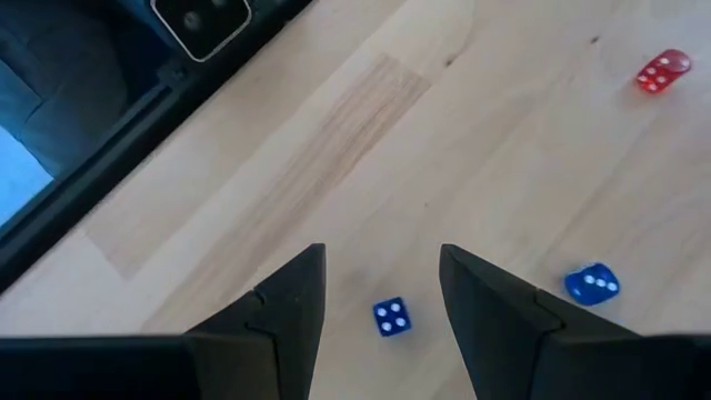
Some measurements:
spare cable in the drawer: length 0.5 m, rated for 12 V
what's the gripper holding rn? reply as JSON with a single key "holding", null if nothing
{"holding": null}
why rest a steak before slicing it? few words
So it keeps its juices
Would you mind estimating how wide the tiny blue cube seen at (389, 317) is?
1.4 centimetres.
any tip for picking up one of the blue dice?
Grip opposite sides, close gently
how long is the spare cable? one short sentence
The spare cable is 0.5 m long.
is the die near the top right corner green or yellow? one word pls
Red
